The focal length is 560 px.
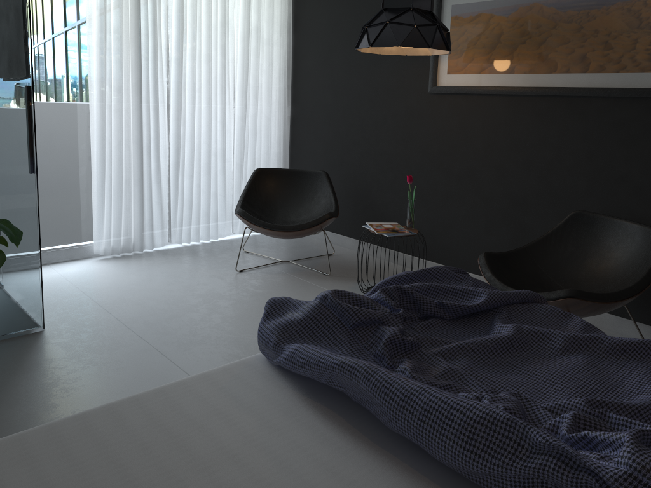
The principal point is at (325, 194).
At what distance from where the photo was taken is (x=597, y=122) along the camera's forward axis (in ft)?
10.5

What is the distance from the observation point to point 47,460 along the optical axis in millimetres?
1256

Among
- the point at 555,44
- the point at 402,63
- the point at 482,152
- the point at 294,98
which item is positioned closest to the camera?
the point at 555,44

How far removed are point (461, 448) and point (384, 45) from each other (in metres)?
2.50

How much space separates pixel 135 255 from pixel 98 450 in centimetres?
325

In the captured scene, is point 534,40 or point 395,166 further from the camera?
point 395,166

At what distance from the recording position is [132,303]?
133 inches

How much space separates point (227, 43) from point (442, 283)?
331 centimetres

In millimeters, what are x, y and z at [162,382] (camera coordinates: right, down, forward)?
(-718, 832, 2472)

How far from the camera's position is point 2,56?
8.71ft

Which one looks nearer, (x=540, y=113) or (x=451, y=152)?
(x=540, y=113)

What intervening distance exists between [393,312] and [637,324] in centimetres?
204

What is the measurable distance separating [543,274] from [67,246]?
3295 mm

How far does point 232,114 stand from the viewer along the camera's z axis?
4.85 m

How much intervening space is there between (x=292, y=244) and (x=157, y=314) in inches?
71.2

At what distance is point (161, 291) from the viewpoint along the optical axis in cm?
360

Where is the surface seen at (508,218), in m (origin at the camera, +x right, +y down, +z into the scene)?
(1.20, 0.16, 3.68)

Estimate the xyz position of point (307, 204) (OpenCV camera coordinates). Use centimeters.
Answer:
(-15, 9, 451)

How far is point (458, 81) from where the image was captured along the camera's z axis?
386cm

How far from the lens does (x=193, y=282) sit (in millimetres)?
3809

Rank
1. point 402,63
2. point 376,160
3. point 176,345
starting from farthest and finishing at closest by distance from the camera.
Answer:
point 376,160
point 402,63
point 176,345

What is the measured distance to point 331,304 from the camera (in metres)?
1.71

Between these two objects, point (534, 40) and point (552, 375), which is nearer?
point (552, 375)
